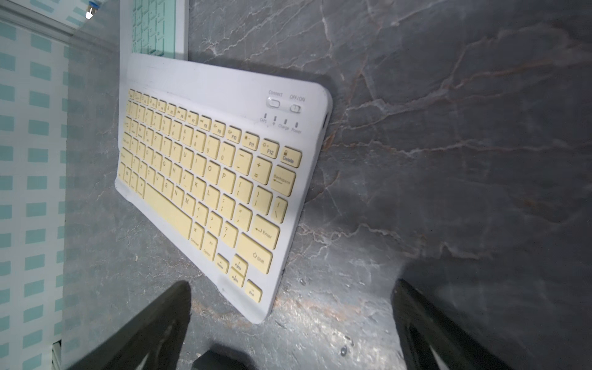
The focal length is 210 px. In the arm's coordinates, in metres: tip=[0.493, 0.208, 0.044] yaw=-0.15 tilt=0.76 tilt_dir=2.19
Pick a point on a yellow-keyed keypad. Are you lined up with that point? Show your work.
Yellow-keyed keypad: at (218, 185)
Spot straight below the gripper: (320, 276)
Offset right in the picture ≈ -0.088 m
Offset up in the picture ≈ 0.049 m
Picture right, in the arm's axes = (cos(yaw), sin(yaw)) = (cos(-0.15), sin(-0.15)) = (0.989, -0.149)
Picture up, in the arm's axes = (-sin(yaw), cos(yaw)) = (0.149, 0.989)
Move = offset right × picture right + offset up × picture up = -0.088 × (0.989, -0.149) + 0.049 × (0.149, 0.989) = (-0.080, 0.062) m
Target = tip + move = (0.493, 0.208) + (-0.080, 0.062) = (0.413, 0.270) m
Distance to move = √((-0.080)² + 0.062²) = 0.101 m
Lined up (within 0.02 m)? 0.101 ≥ 0.02, so no
